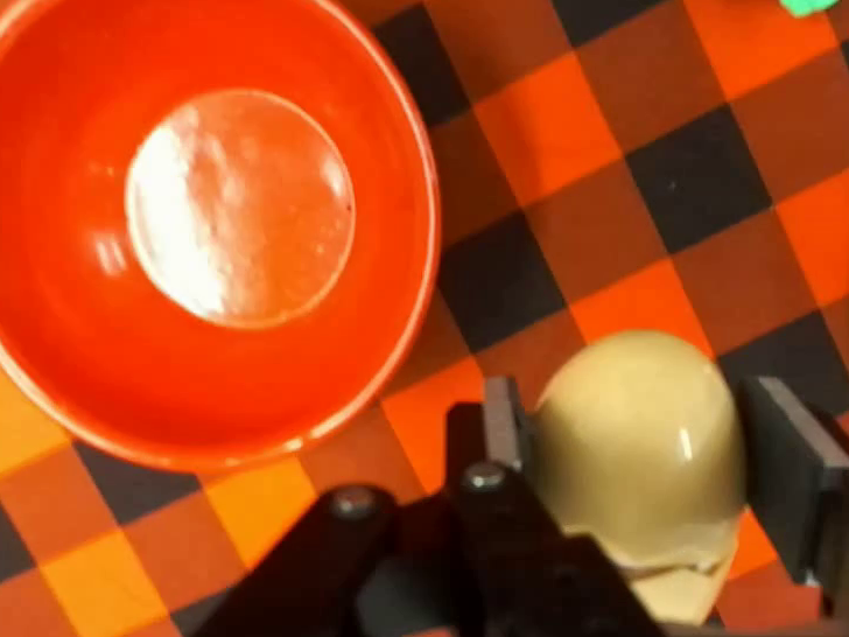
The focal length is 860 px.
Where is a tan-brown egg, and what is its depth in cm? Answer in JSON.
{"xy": [637, 431], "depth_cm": 15.4}
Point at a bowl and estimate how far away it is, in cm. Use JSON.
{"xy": [61, 243], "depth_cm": 31.1}
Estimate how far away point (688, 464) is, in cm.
15.3
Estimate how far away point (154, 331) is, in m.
0.323
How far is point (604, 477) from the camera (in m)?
0.154
